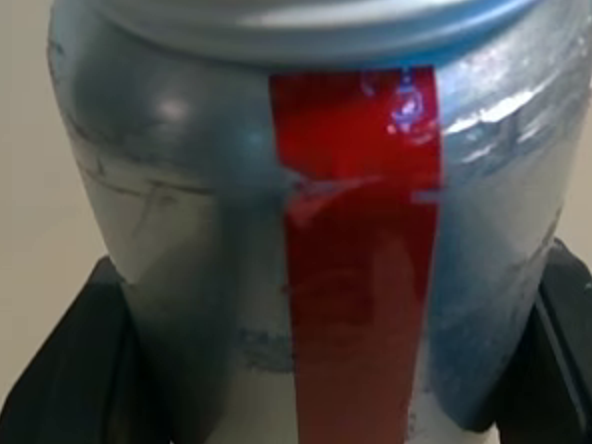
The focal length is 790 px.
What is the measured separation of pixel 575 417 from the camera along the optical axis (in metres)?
0.078

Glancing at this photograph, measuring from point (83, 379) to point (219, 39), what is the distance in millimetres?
42

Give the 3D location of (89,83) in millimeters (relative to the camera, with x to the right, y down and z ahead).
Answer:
(-17, -12, 65)

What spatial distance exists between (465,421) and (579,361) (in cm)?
1.5

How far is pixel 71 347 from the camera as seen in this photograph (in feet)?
0.282

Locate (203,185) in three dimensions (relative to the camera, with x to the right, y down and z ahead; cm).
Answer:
(-0.7, -0.3, 6.2)

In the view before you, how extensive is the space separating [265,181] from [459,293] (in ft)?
0.074

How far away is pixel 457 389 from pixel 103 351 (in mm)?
38

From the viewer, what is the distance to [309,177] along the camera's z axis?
0.198ft

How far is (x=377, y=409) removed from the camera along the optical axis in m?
0.081

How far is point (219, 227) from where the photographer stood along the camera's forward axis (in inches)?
2.55

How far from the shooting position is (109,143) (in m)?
0.066

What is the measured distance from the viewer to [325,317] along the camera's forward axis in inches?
2.77

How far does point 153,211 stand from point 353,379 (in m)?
0.026

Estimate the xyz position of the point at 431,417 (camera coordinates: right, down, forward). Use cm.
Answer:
(1.4, 2.1, 8.5)

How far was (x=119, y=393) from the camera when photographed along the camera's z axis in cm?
8.1

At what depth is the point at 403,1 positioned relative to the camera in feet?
0.180
